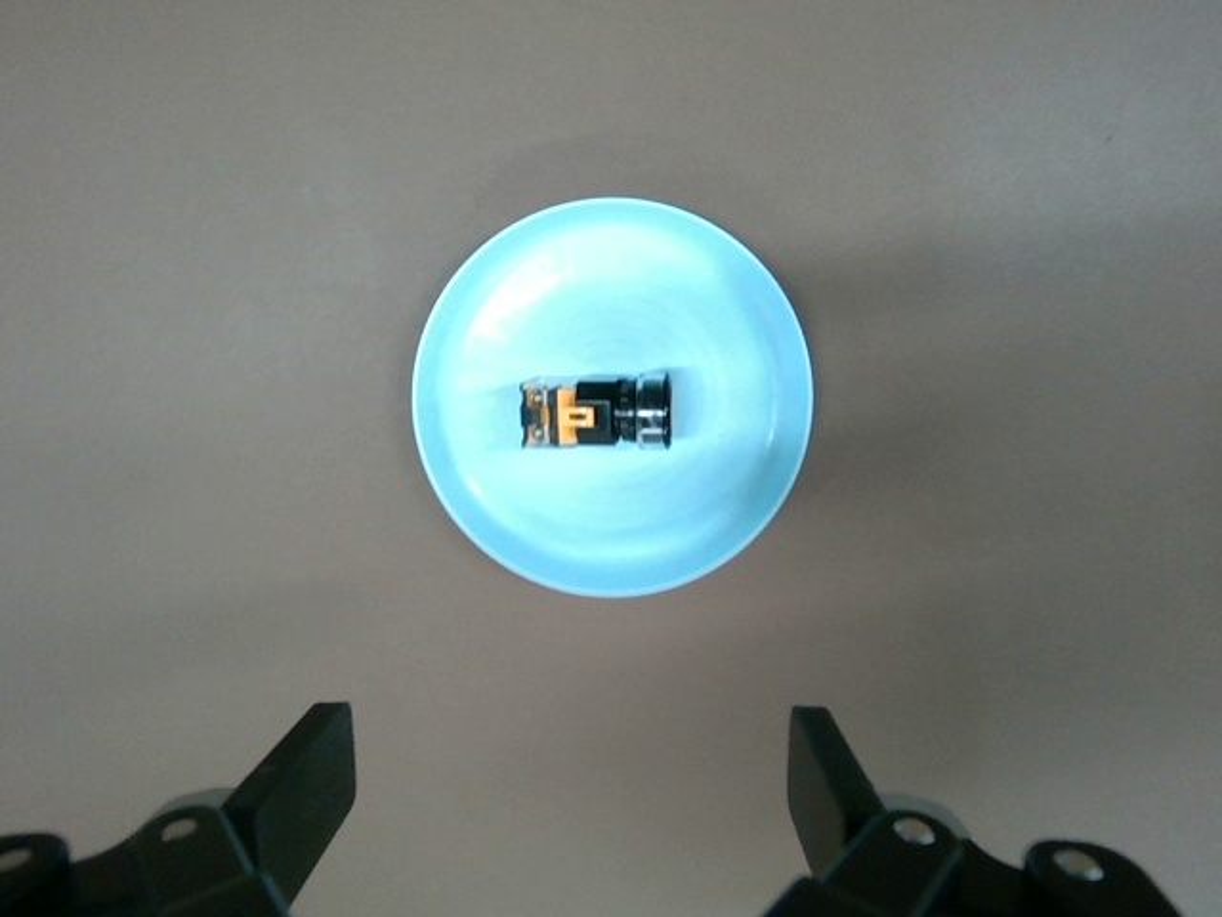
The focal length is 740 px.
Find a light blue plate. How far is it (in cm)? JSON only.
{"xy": [592, 287], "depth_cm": 34.3}
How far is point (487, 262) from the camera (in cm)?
33.4
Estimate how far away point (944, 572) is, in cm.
38.3
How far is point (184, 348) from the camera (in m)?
0.355
